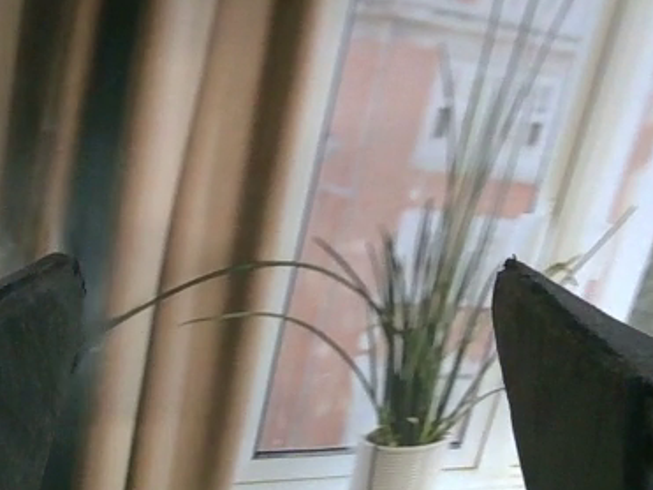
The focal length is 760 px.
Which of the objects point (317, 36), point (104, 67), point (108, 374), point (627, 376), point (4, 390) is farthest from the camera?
point (108, 374)

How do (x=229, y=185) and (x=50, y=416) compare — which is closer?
(x=50, y=416)

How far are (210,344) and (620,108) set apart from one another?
193 millimetres

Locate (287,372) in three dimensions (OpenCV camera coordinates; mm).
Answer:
(-15, 50, 305)

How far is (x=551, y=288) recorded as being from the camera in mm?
125

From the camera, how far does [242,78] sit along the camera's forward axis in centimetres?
25.3

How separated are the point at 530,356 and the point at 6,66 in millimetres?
179

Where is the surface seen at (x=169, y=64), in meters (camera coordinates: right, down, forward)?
(-0.051, -0.059, 0.242)

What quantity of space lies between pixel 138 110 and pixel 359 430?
0.168 metres

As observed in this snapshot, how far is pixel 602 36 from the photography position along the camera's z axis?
0.977 feet

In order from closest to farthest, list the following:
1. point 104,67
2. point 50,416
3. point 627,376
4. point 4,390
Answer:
point 627,376 < point 4,390 < point 50,416 < point 104,67

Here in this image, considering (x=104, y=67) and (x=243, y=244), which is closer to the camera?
(x=104, y=67)

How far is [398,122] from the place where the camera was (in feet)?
0.919

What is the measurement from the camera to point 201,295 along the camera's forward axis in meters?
0.279

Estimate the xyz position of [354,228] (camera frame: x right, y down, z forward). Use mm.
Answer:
(11, -7, 291)

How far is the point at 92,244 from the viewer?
0.256 m

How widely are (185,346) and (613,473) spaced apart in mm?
211

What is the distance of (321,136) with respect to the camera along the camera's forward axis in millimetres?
271

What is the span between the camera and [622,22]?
298 millimetres

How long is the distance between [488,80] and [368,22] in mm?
56

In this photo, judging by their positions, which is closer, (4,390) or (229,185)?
(4,390)

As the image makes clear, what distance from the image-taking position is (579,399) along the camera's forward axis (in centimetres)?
10.3

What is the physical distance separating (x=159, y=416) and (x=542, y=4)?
0.213 metres
